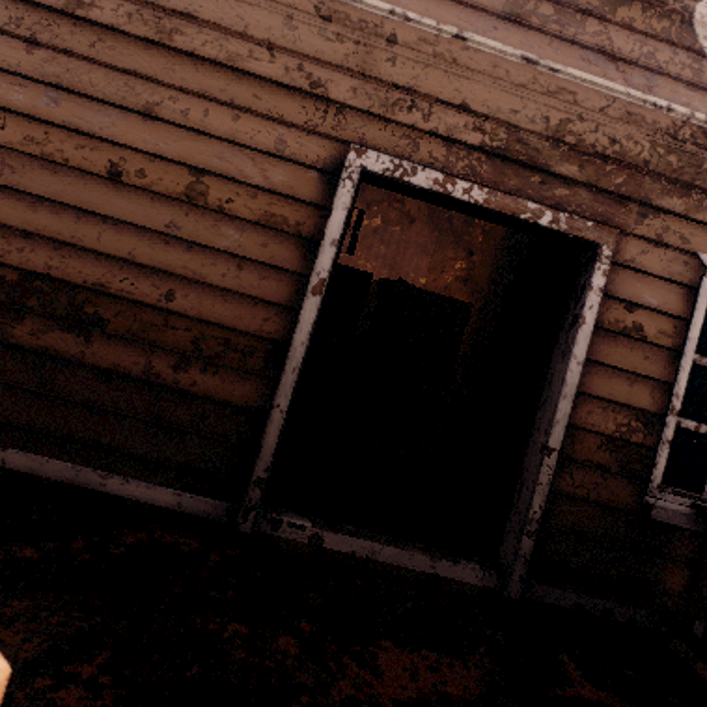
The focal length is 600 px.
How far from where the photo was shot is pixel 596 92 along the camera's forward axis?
141 inches

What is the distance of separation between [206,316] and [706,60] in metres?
3.61

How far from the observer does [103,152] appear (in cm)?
350

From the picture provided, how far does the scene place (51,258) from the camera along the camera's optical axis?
3.54 metres

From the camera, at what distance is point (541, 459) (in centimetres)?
365

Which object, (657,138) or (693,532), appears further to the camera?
(693,532)

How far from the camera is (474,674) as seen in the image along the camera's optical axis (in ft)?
9.81

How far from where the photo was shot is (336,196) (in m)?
3.45

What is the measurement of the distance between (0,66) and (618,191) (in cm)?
378

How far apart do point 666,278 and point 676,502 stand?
1.42 meters

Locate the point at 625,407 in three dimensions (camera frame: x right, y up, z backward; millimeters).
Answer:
(1750, -332, -3765)

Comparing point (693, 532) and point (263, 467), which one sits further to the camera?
point (693, 532)

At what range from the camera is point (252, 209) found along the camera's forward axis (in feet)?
11.7

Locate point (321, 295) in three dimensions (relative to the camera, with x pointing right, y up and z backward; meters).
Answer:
(-0.18, 0.36, -3.51)

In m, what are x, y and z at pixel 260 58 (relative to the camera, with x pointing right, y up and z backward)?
(-0.56, 1.79, -3.48)

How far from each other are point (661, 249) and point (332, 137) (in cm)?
222

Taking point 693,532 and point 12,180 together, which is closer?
point 12,180

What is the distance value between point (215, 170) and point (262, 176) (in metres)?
0.27

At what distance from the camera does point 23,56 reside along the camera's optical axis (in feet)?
11.3

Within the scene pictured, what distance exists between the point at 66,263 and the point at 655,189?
3650mm

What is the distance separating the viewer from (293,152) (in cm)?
353
